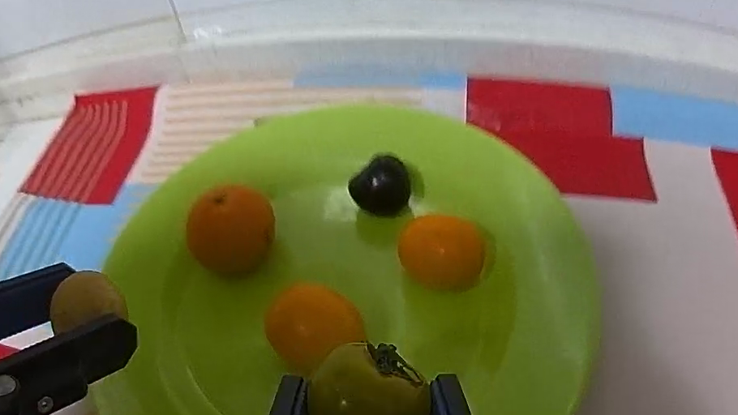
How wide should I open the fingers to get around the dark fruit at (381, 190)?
3 cm
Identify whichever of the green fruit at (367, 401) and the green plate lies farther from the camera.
The green plate
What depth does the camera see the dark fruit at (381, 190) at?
22 cm
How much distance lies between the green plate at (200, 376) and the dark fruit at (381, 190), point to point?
11 cm
